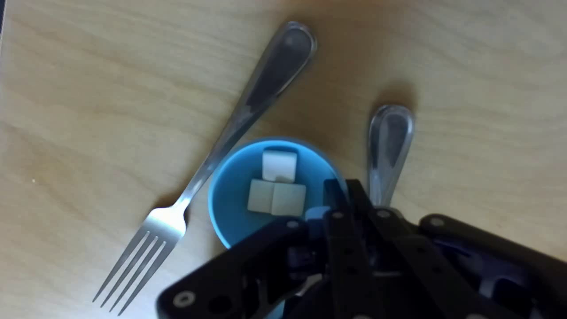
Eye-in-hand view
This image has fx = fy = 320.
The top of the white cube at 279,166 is 25 mm above the table.
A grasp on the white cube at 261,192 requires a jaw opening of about 13 mm.
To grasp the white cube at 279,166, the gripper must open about 18 mm.
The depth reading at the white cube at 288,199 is 183 mm.
